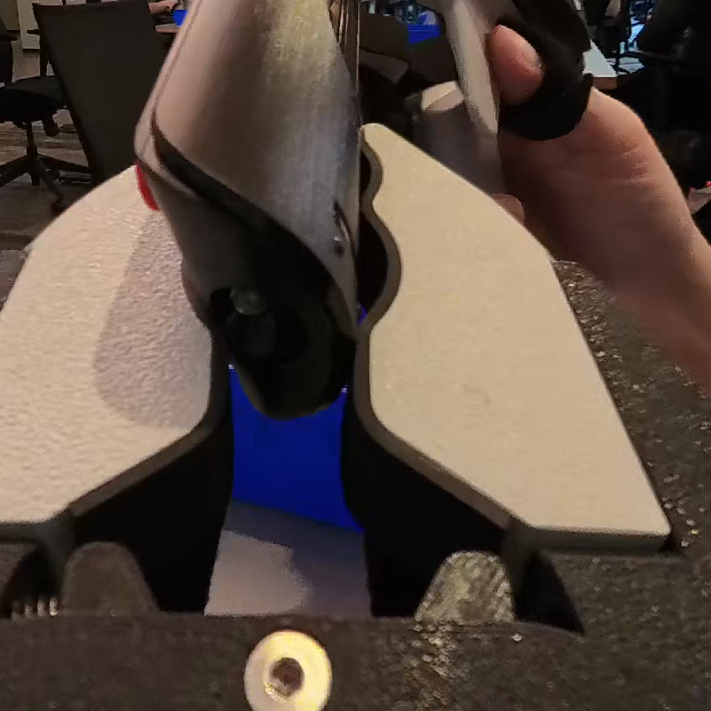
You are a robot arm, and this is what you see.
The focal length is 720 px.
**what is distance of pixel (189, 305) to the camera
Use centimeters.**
8.5 centimeters

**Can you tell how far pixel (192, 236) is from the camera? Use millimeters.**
73 millimeters

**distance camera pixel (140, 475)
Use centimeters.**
7.0 centimeters

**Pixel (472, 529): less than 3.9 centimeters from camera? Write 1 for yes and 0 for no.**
0

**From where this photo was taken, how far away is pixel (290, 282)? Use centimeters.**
7.7 centimeters

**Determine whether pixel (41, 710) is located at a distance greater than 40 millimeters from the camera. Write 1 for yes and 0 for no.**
1

